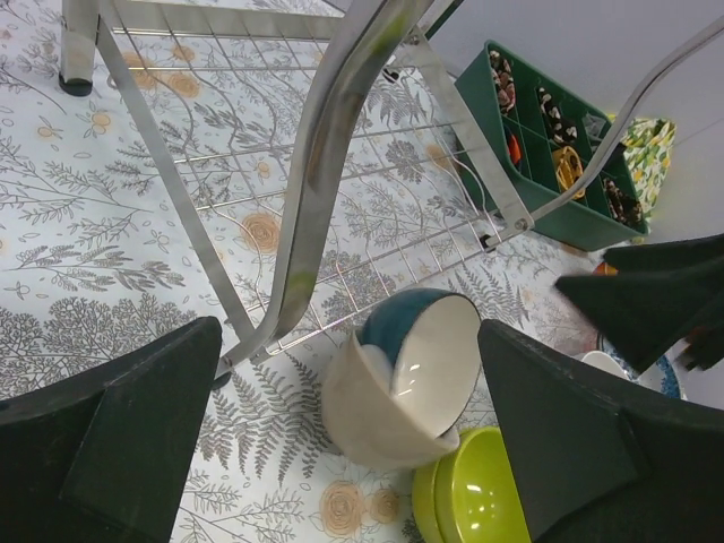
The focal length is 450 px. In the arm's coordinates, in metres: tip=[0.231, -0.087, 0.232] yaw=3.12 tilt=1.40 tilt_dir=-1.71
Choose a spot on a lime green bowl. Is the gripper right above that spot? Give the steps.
Lime green bowl: pixel (479, 509)
Where the gripper would land: (184, 420)
Error right in the picture ≈ 0.249 m
Error up in the picture ≈ -0.056 m
Picture right, in the arm's axes = (cos(yaw), sin(yaw)) = (cos(3.12), sin(3.12)) = (-1.000, 0.022)
Picture up, in the arm's axes = (-sin(yaw), cos(yaw)) = (-0.022, -1.000)
Move = error right · picture right + error up · picture up = 0.249 · (-1.000, 0.022) + (-0.056) · (-0.022, -1.000) = (-0.248, 0.061) m
Goal = tip + move = (0.231, -0.087) + (-0.248, 0.061) = (-0.017, -0.026) m
Length of the move = √((-0.248)² + 0.061²) = 0.255 m
Lined up (within 0.02 m)? 0.255 ≥ 0.02, so no
